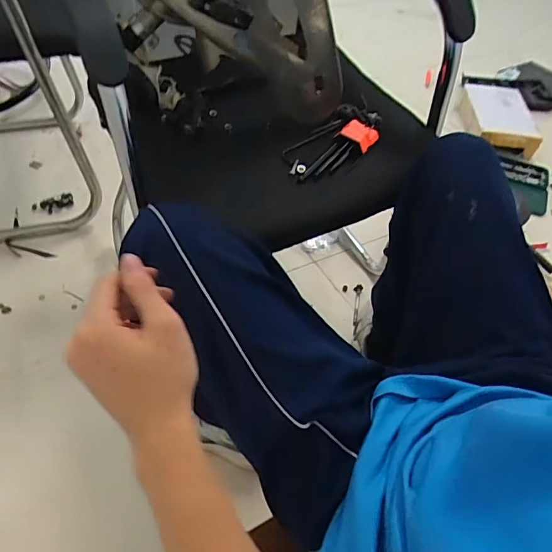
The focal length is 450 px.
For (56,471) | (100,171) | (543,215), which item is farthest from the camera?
(100,171)

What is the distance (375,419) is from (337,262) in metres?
0.705

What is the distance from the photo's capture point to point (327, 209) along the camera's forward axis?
631mm

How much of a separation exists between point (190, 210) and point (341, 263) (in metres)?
0.737

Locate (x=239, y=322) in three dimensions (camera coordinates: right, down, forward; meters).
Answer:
(-0.034, 0.044, 0.419)

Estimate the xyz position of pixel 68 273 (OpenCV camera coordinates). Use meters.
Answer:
(-0.488, -0.007, 1.057)

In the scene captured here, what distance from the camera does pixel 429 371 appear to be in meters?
0.518

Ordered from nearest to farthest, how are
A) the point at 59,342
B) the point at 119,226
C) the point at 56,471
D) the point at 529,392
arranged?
1. the point at 529,392
2. the point at 56,471
3. the point at 59,342
4. the point at 119,226

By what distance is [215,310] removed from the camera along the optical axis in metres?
0.423

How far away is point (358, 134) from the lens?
66.2 centimetres

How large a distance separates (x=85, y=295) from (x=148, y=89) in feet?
1.719

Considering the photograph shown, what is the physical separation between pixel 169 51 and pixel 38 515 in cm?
75.7

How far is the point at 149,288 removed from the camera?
316mm

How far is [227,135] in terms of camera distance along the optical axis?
69.3 centimetres

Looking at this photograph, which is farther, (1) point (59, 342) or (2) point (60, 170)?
(2) point (60, 170)

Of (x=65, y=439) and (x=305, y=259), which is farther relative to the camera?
(x=305, y=259)

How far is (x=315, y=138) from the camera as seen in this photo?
0.689 metres

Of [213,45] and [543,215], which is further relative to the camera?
[543,215]

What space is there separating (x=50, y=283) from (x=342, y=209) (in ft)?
2.422

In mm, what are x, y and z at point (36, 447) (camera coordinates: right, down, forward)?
(-405, 290, 761)

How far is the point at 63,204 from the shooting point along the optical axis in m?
1.212

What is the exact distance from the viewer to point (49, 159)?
54.44 inches

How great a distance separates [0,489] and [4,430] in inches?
4.26
